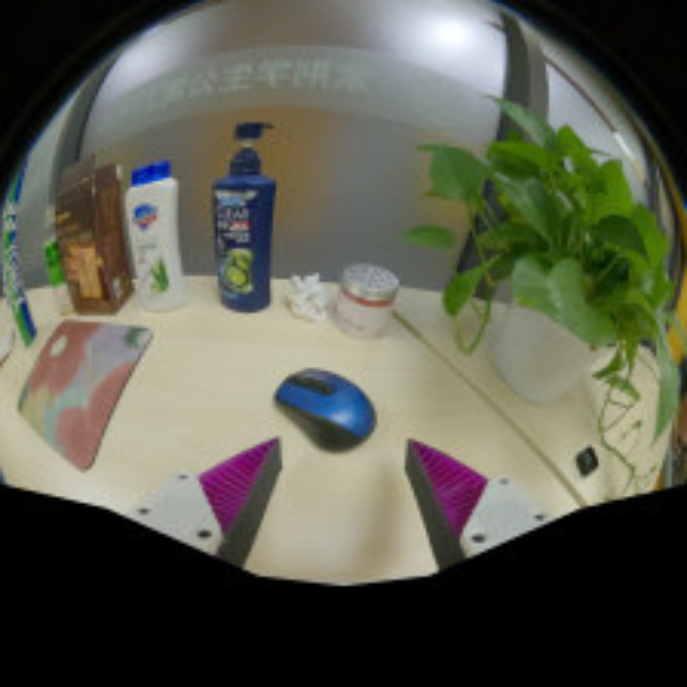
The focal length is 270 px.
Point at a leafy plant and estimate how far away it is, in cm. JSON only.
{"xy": [565, 274], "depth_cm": 11.4}
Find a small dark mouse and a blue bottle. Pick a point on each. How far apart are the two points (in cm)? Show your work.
Small dark mouse: at (329, 409), depth ≈ 20.6 cm
Blue bottle: at (243, 197), depth ≈ 23.6 cm
Offset in the image plane ≈ 22.3 cm
Depth offset = 23.6 - 20.6 = 3.0 cm
Distance = sqrt(offset in the image plane^2 + depth offset^2) = sqrt(22.3^2 + 3.0^2) = 22.5 cm
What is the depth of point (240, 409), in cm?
22.8
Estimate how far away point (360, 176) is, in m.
0.396
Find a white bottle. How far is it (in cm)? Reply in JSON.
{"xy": [154, 194], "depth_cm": 20.9}
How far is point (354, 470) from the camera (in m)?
0.203
